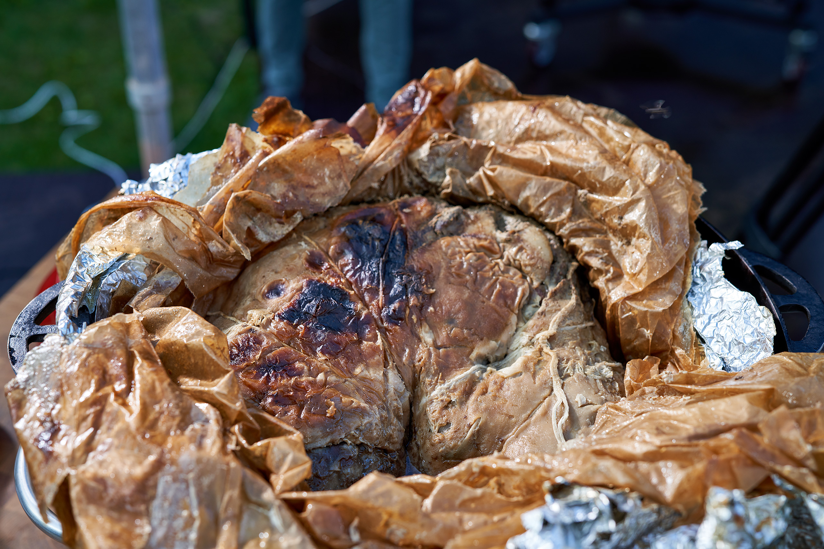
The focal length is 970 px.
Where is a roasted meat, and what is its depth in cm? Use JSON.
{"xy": [418, 338], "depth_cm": 57.6}
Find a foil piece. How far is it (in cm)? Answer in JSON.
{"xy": [727, 314], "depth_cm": 58.7}
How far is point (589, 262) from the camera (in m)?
0.621
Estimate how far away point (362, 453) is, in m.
0.549
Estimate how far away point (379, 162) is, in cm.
64.3
